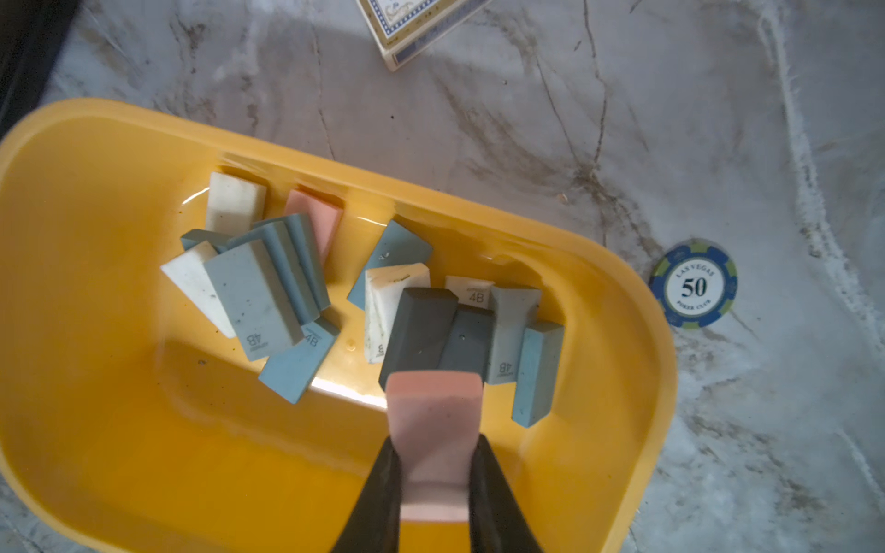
If the image were displayed upside down on a monitor, which of the grey eraser at (241, 271) or the pink eraser at (434, 400) would a viewer see further down the screen? the grey eraser
To bring the grey eraser at (241, 271) into the middle of the view after focusing on the dark eraser at (428, 306), should I tell the operator to pan left or right? left
Seen from the camera, which direction should I sweep my arm to get from the pink eraser at (434, 400) over to the grey eraser at (241, 271): right or left? left
With only the camera's flash as light, would the grey eraser at (241, 271) receive more flash light than the pink eraser at (434, 400)? no
